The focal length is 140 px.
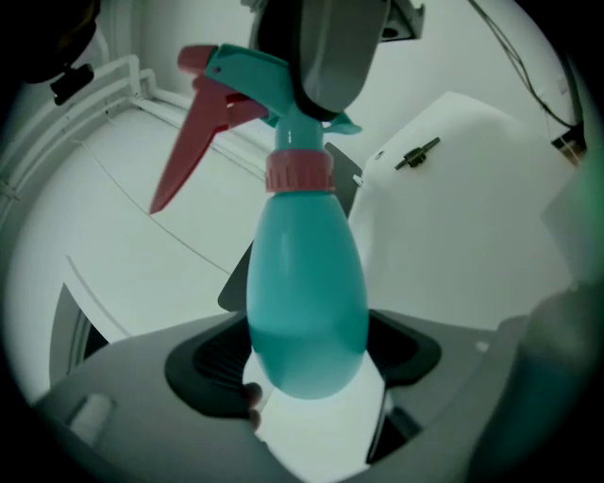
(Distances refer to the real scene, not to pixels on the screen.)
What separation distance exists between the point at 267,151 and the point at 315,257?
0.95 m

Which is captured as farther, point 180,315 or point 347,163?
point 347,163

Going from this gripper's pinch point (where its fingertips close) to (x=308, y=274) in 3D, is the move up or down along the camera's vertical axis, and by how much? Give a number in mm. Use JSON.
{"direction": "up", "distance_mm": 36}

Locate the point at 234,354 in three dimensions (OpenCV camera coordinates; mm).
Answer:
(-44, 72, 71)

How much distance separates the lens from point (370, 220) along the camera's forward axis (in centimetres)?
41.0

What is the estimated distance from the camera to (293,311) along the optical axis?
0.234ft

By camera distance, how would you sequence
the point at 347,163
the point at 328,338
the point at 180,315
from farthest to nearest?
the point at 347,163 → the point at 180,315 → the point at 328,338

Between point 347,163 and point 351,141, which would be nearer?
point 347,163

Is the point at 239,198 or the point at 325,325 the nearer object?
the point at 325,325

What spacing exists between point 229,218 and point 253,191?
19.9cm

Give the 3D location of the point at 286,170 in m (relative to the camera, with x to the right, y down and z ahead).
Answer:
(-0.010, -0.038, 0.072)

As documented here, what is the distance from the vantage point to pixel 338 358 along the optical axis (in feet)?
0.23

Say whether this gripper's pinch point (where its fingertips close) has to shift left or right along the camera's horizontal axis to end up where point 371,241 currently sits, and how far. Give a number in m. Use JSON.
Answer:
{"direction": "right", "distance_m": 0.169}

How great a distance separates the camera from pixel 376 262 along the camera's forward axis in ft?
0.98

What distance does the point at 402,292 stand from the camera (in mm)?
204

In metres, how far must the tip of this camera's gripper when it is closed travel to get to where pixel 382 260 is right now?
0.24

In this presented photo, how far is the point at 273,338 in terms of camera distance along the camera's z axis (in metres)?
0.07

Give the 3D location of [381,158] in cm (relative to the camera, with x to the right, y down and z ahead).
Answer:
(37.1, -39.1, 57.6)

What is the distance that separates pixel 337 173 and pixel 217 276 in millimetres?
659

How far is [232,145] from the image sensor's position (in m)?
0.60

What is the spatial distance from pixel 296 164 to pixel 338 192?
1.694ft

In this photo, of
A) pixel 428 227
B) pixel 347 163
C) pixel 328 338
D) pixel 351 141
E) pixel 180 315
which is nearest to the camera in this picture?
pixel 328 338

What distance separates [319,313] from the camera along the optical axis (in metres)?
0.07

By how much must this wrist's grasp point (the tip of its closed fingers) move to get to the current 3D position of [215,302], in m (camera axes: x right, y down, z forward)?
(-0.348, 0.185, 0.362)

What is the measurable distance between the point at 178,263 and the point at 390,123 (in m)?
1.19

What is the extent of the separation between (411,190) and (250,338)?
1.424ft

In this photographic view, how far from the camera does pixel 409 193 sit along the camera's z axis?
1.012 feet
